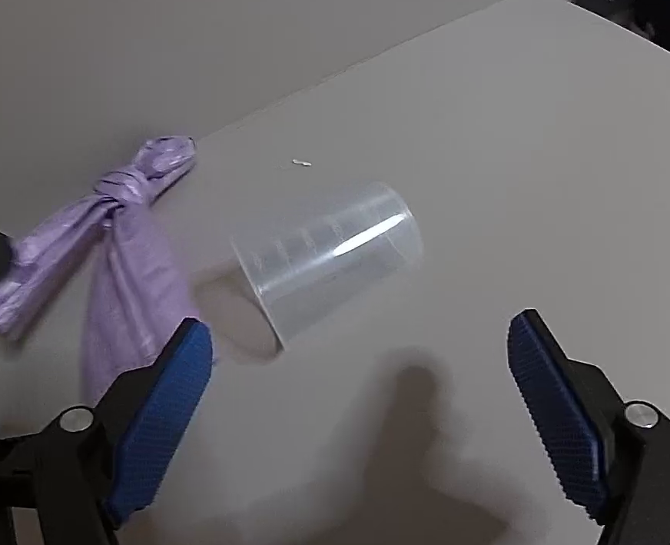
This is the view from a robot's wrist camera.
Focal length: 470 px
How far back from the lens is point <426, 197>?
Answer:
The depth is 7.5 inches.
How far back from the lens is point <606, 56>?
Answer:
The depth is 8.3 inches.
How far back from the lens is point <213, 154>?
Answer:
The depth is 9.7 inches.
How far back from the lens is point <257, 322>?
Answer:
The depth is 7.0 inches.
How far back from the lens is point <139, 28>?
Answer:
The depth is 7.7 inches.
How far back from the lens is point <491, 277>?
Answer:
The depth is 6.4 inches.
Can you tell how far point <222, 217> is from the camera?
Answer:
Looks like 8.5 inches.
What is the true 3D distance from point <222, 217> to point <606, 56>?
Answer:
I'd say 8.8 inches.
